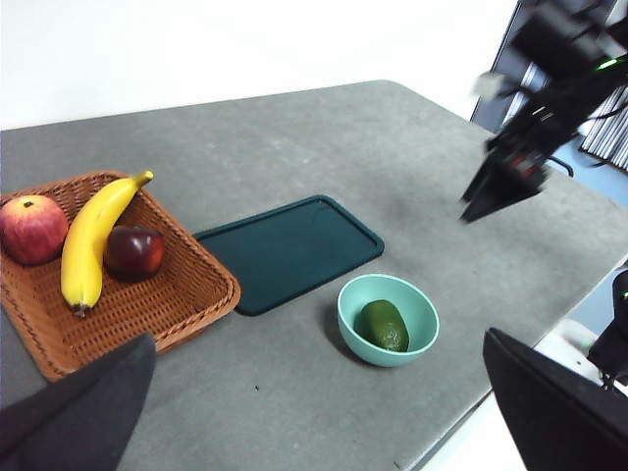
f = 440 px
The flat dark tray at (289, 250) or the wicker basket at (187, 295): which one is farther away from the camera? The flat dark tray.
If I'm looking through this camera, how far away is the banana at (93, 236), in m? ~0.520 meters.
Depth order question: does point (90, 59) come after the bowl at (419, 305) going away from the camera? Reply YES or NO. YES.
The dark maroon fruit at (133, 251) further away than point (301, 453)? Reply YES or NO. YES.
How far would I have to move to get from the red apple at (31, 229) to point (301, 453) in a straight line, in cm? ~37.2 centimeters.
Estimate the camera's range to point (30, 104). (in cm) ~74.4 centimeters.
